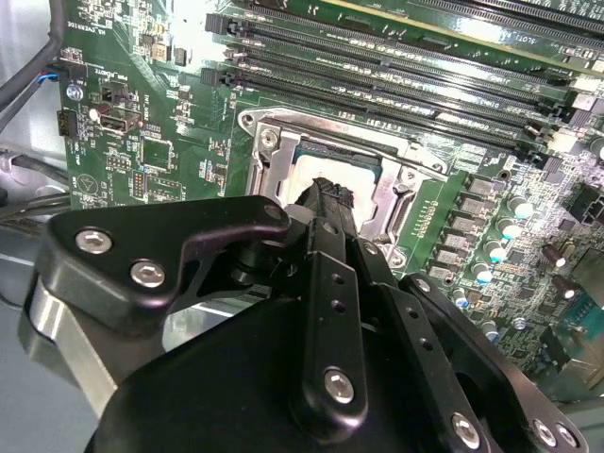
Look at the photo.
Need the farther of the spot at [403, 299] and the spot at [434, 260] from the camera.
spot at [434, 260]

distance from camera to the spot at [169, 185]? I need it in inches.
8.0

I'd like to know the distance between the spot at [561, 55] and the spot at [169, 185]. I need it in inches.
7.5

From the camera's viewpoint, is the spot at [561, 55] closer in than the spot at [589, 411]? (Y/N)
Y

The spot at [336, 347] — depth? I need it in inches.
2.8

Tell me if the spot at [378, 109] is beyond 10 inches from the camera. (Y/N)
N

